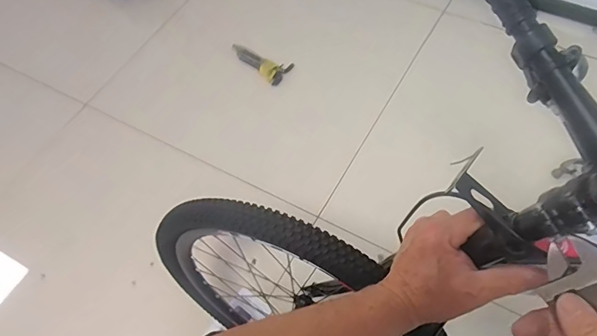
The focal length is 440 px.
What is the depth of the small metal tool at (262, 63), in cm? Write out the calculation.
Opposite edges: (232, 45), (294, 67)
Physical size across the line of sight ≈ 20.0 cm
Size in the image = √((294 − 232)² + (67 − 45)²) = 66 px
Distance from the camera = focal length × physical size ÷ size in the image = 440 × 20.0 ÷ 66 = 133.3 cm
